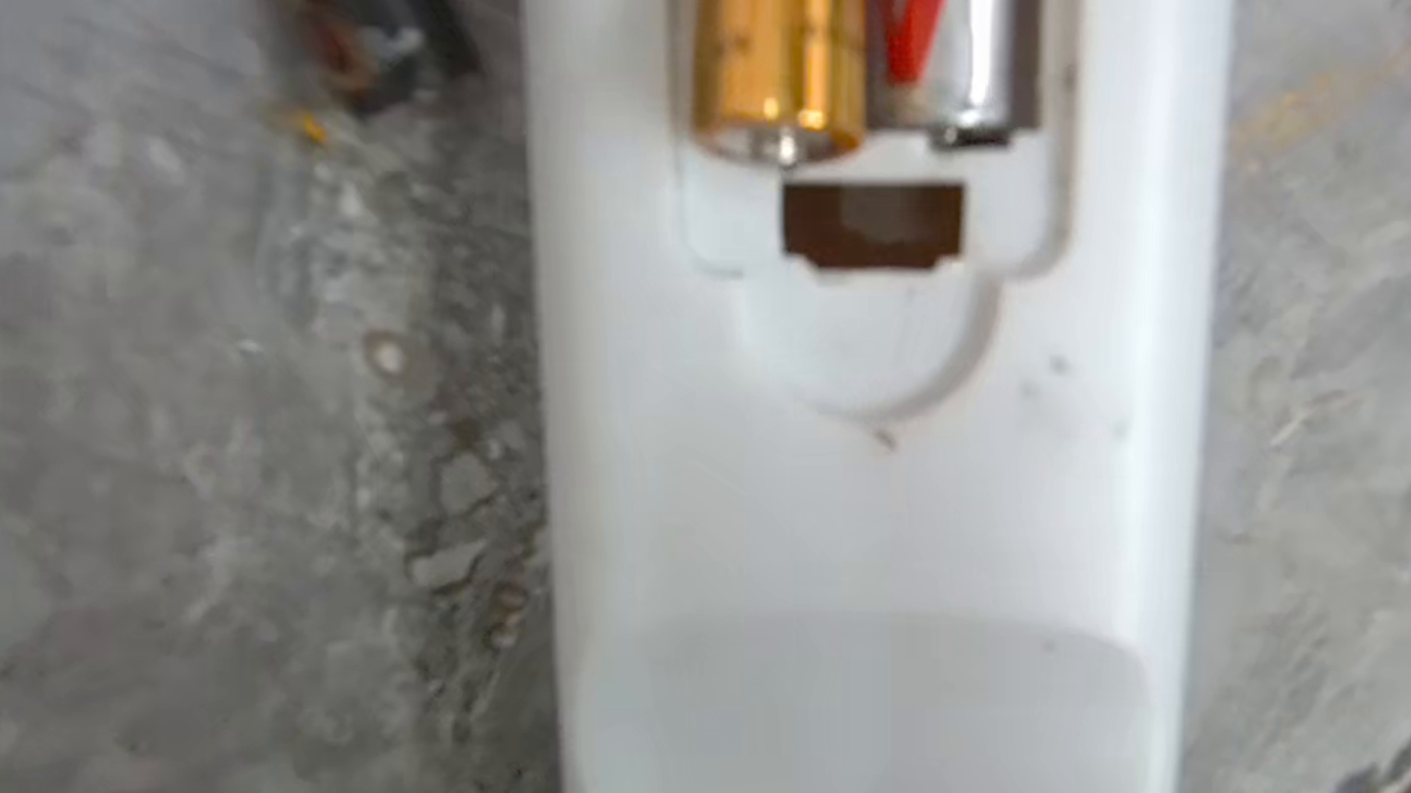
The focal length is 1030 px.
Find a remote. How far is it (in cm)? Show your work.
Position in the image: (877, 626)
Edges: (543, 353), (1207, 353)
Apparent size = 1207 − 543 = 664 px
True size ≈ 4.5 cm
Distance from the camera = focal length × true size / apparent size = 1030 × 4.5 / 664 = 7.0 cm
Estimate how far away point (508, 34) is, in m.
0.082
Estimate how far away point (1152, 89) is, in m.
0.065
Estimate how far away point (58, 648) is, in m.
0.081
